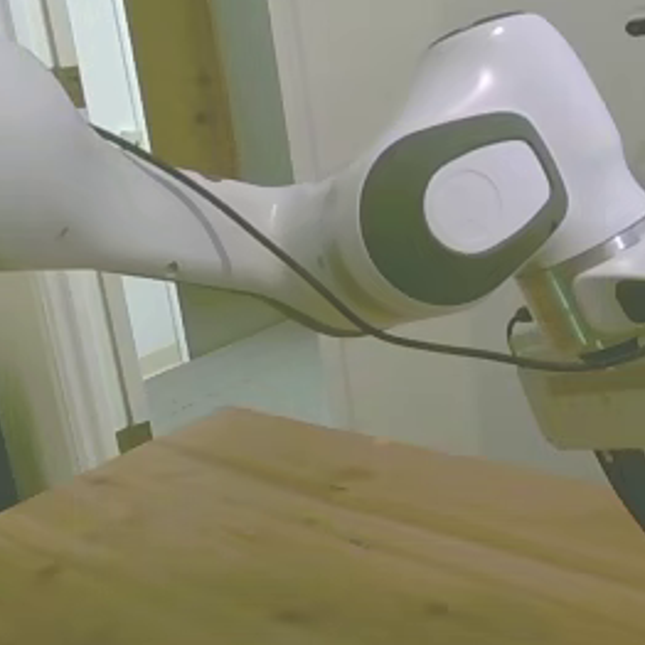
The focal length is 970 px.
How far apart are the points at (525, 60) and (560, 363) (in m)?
0.184
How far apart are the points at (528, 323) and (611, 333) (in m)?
0.098
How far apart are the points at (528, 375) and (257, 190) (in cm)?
20.4
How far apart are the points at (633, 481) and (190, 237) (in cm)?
29.9
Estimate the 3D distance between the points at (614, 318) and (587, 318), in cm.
1.5
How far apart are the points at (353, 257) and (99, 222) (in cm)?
12.7
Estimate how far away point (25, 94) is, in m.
0.392
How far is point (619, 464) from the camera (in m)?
0.588
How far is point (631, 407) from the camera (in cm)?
54.3
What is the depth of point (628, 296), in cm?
48.1
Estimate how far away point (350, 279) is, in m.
0.480
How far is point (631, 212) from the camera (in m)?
0.501
